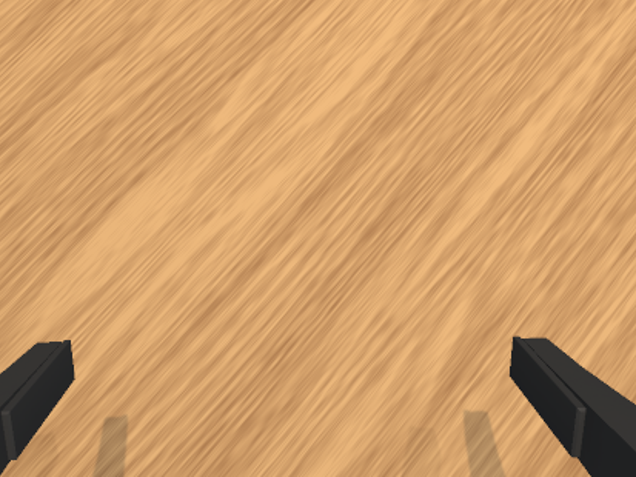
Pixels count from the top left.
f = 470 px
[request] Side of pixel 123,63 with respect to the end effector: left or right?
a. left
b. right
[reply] a
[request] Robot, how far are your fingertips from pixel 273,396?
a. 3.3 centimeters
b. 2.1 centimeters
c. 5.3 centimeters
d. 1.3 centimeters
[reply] c
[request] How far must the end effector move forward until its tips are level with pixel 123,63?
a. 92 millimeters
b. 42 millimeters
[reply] a
